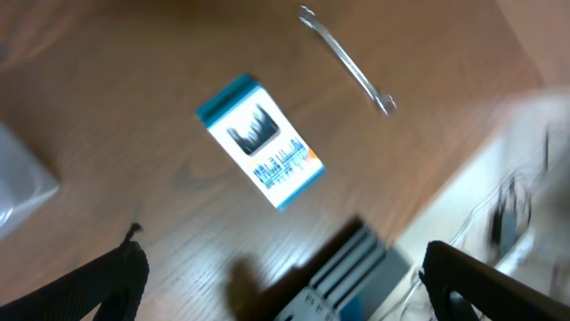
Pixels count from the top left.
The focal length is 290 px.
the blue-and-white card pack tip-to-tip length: 14.7 cm
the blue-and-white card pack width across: 7.4 cm
